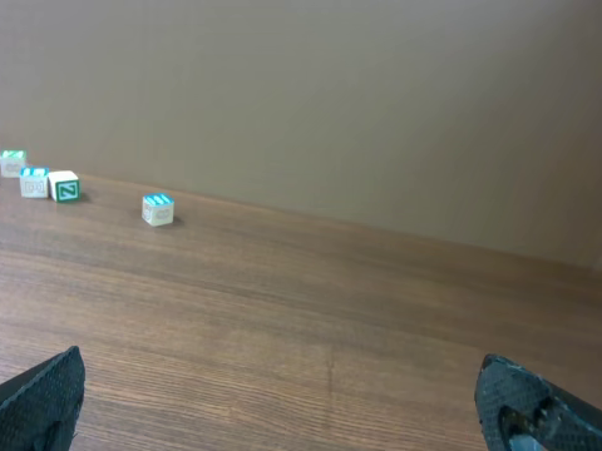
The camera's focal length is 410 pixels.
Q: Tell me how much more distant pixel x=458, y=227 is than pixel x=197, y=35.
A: by 120 millimetres
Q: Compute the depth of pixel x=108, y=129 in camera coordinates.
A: Around 581 millimetres.
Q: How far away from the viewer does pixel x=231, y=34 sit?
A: That's 525 millimetres.
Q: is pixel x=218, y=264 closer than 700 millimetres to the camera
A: yes
